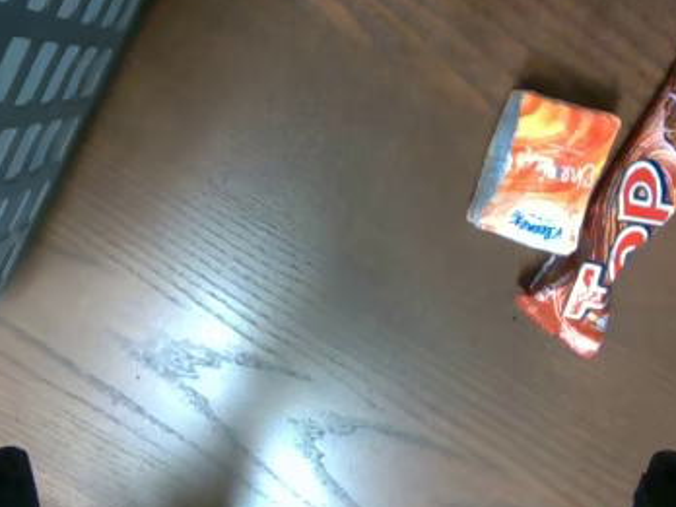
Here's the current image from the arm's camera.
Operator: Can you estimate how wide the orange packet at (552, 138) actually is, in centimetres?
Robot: From the image, the width of the orange packet at (552, 138) is estimated at 5.4 cm.
